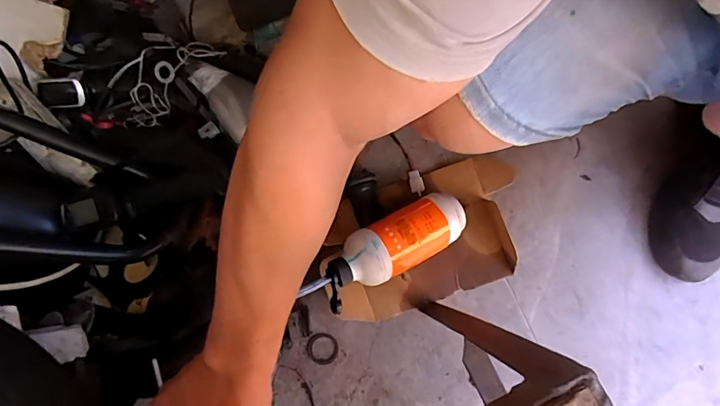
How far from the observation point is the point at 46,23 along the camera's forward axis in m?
0.539

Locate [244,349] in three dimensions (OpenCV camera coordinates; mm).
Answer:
(-95, 120, 368)

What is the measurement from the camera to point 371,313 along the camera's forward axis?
0.545 metres

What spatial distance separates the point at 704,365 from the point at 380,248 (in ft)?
1.444

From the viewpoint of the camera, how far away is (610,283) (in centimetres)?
57.9

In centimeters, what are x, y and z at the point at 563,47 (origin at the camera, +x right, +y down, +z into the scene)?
(11.6, -8.8, 25.6)

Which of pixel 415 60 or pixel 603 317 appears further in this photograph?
pixel 603 317

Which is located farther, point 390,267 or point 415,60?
point 390,267

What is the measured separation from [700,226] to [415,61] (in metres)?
0.518

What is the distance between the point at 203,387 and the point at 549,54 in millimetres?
368

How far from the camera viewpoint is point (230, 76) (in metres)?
0.548

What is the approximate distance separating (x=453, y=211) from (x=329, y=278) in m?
0.169

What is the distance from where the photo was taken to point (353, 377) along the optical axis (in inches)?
21.79

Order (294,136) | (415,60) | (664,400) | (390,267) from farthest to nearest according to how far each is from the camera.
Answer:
(664,400) > (390,267) > (294,136) > (415,60)

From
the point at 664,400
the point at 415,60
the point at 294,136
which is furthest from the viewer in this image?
the point at 664,400

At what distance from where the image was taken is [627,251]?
0.585 metres

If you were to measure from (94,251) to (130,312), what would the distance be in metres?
0.137

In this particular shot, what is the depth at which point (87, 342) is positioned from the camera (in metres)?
0.511

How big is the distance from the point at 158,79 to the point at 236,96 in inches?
4.43

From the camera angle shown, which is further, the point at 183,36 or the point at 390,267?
the point at 183,36

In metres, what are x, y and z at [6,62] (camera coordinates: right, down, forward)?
(-0.405, -0.161, 0.517)

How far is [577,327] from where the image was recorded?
0.569 metres

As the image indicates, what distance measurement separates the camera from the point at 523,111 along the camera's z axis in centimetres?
26.3
